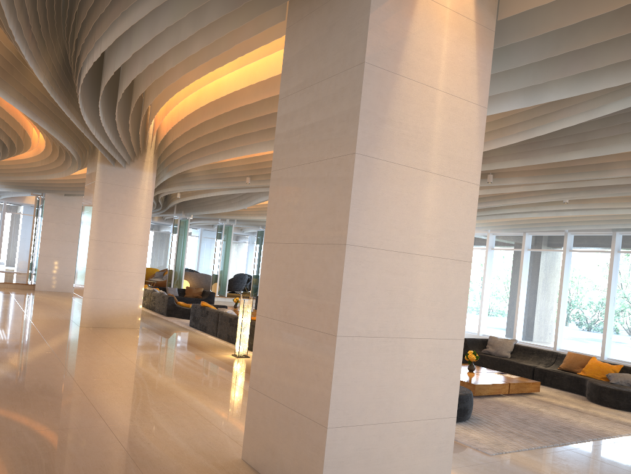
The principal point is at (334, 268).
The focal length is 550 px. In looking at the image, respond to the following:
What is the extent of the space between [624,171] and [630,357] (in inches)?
302

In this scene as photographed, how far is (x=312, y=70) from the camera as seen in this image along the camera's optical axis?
4.32 m

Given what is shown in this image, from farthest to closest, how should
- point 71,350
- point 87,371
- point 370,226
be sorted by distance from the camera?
point 71,350 > point 87,371 > point 370,226

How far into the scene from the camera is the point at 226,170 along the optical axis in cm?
1260

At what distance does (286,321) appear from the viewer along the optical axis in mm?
4288

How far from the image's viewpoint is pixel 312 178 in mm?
4168

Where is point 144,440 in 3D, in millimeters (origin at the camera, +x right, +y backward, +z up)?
(-1718, -4942, -1551)

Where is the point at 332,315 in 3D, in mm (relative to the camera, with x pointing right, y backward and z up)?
(-14, -3769, -320)

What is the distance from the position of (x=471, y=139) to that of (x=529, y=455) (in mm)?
3400

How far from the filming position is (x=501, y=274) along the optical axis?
17.3m

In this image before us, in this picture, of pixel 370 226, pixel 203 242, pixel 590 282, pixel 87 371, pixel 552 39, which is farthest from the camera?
pixel 203 242

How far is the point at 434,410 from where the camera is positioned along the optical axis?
14.0ft

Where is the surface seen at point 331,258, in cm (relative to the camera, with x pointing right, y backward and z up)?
(-2, -385, 7)

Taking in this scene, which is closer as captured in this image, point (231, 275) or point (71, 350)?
point (71, 350)

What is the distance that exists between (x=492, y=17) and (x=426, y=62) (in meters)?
0.87

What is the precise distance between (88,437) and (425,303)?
3.21 metres

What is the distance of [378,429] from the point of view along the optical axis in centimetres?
395

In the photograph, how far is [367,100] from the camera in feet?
12.3

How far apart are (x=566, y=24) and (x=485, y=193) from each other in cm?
646

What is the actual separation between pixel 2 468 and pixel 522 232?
15179 mm

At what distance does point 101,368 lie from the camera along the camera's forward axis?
7.75 metres

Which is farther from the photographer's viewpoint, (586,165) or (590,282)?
(590,282)

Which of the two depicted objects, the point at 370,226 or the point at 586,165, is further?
the point at 586,165
